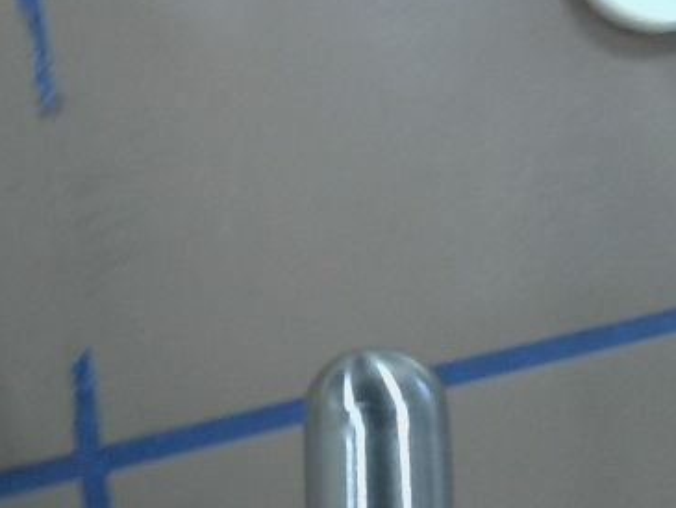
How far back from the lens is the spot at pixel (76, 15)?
38.8 cm or so.
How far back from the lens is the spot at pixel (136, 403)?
32.2 cm or so.
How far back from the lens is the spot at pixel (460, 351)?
34.3 cm or so.
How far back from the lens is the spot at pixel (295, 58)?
39.1 cm or so.
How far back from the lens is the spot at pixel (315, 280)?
34.9 cm or so.
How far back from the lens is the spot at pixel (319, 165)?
37.1 cm or so.
